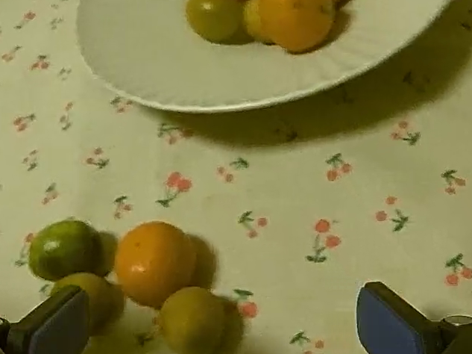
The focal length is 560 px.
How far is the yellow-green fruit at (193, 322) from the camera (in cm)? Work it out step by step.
True size ≈ 2.5 cm
Edges: (159, 317), (224, 328)
Size in pixels = √((224 − 159)² + (328 − 317)²) = 66 px
Distance from the camera = focal length × true size ÷ size in pixels = 560 × 2.5 ÷ 66 = 21.2 cm
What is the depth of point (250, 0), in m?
0.274
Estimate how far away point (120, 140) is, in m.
0.282
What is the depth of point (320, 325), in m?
0.201
